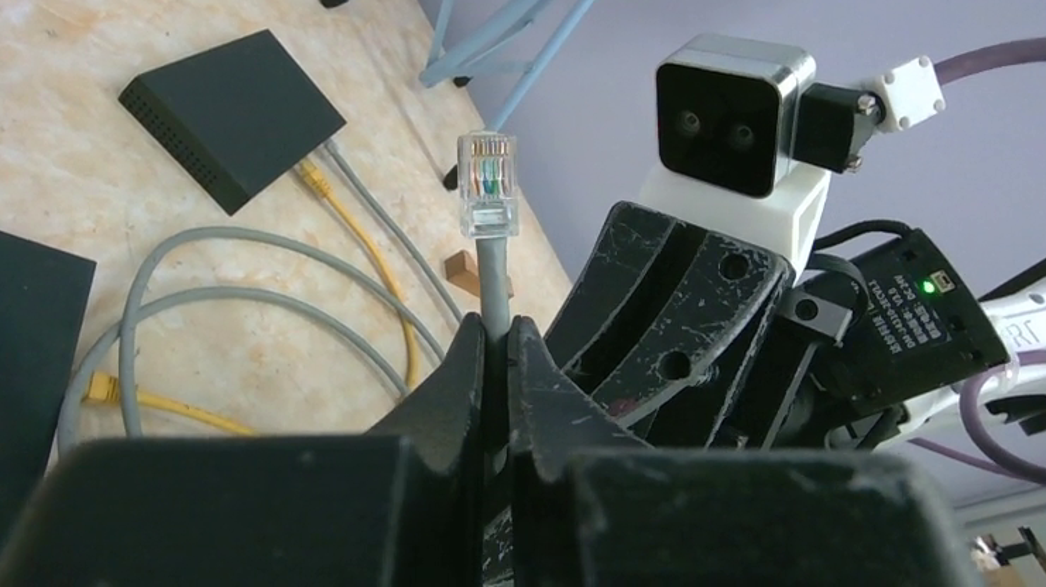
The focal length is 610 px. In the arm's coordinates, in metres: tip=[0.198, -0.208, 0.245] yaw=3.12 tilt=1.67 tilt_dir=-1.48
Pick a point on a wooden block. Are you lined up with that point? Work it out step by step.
Wooden block: pixel (459, 264)
Where the gripper would land, going straight down: (72, 577)
Error right in the image: about 0.187 m
Error up in the image: about 0.335 m
Image right, in the arm's axes = (cos(yaw), sin(yaw)) = (cos(3.12), sin(3.12)) = (-1.000, 0.022)
Image up, in the arm's axes = (-sin(yaw), cos(yaw)) = (-0.022, -1.000)
Move = error right * image right + error up * image up = 0.187 * (-1.000, 0.022) + 0.335 * (-0.022, -1.000) = (-0.194, -0.331) m
Target = tip + move = (0.198, -0.208) + (-0.194, -0.331) = (0.004, -0.539) m
Distance to move = sqrt((-0.194)^2 + (-0.331)^2) = 0.384 m
Lined up (within 0.02 m)? 0.384 >= 0.02, so no
